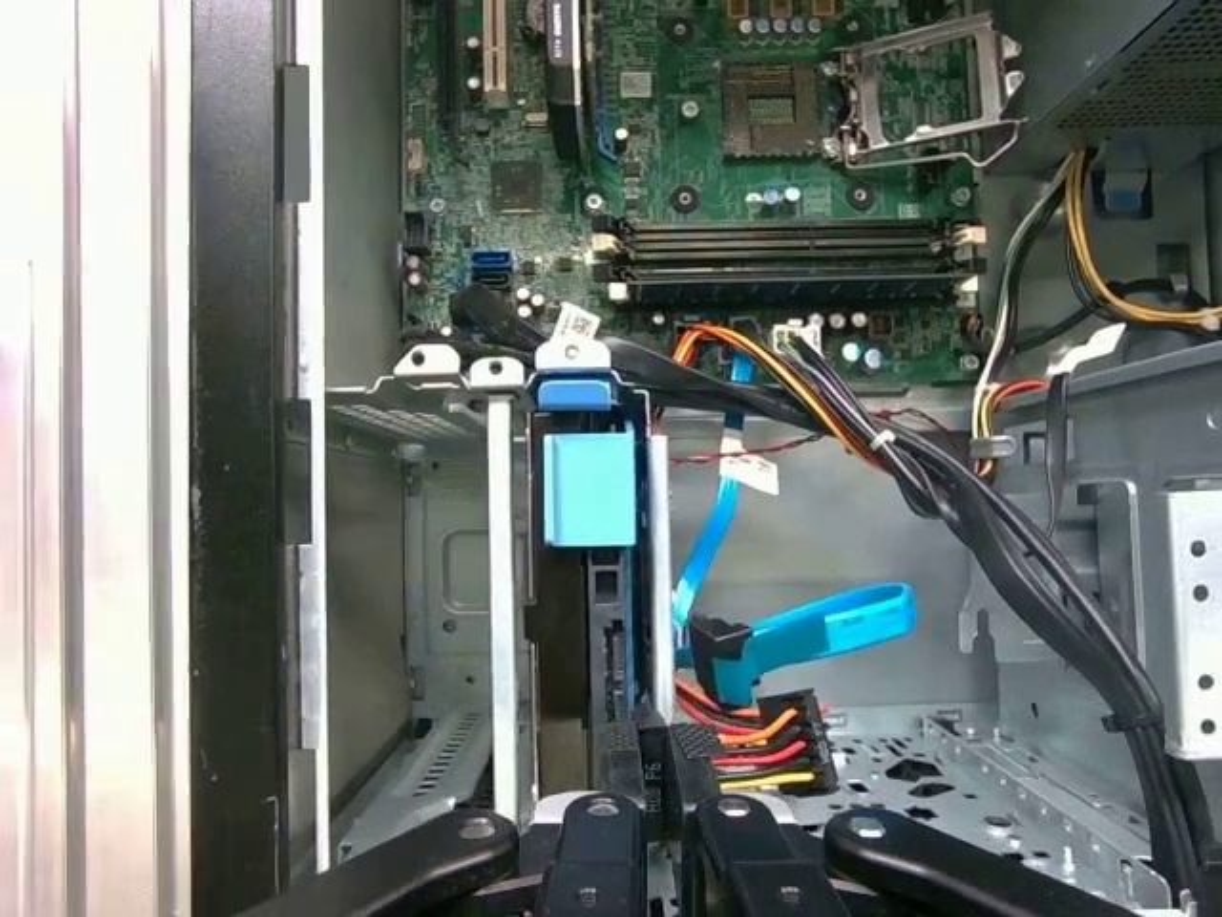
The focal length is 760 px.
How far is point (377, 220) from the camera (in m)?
0.284
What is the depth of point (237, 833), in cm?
15.7
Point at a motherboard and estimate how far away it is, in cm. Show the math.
Location: (631, 161)
Edge pixels: (403, 191), (974, 191)
Size in the image = 974 − 403 = 571 px
Physical size ≈ 24.2 cm
Depth = focal length × physical size / size in the image = 760 × 24.2 / 571 = 32.2 cm
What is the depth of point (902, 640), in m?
0.332
